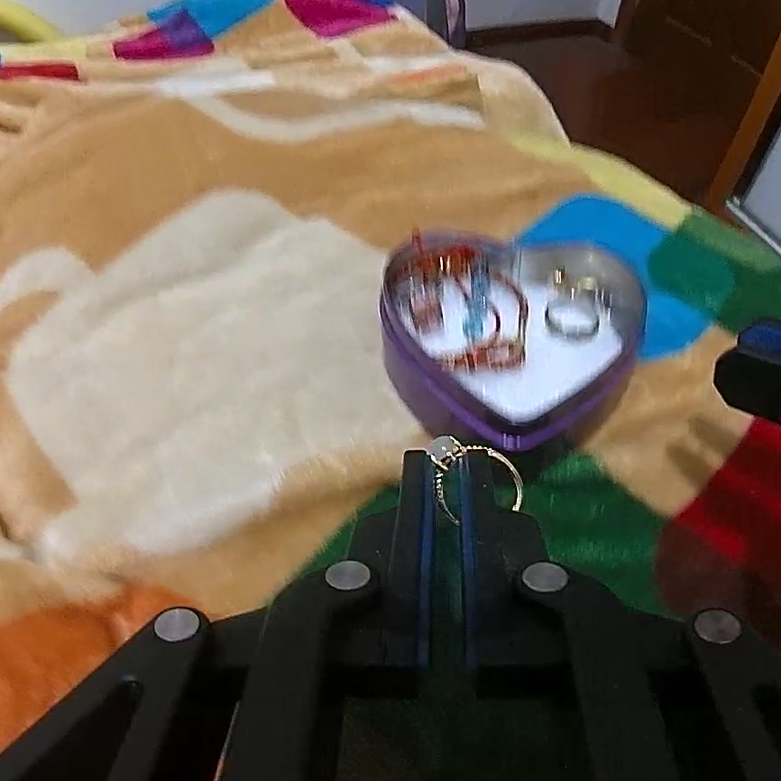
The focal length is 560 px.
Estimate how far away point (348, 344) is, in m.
0.22
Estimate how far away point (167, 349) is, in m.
0.21
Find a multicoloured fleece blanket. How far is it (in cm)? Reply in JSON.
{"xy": [85, 388], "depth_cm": 18.9}
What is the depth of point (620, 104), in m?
1.60
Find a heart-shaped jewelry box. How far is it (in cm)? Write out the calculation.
Pixel: (550, 352)
Opposite edges: (382, 335), (638, 354)
Apparent size = sqrt((638 - 382)^2 + (354 - 335)^2) = 257 px
Physical size: about 9.0 cm
Depth = focal length * physical size / apparent size = 560 * 9.0 / 257 = 19.6 cm
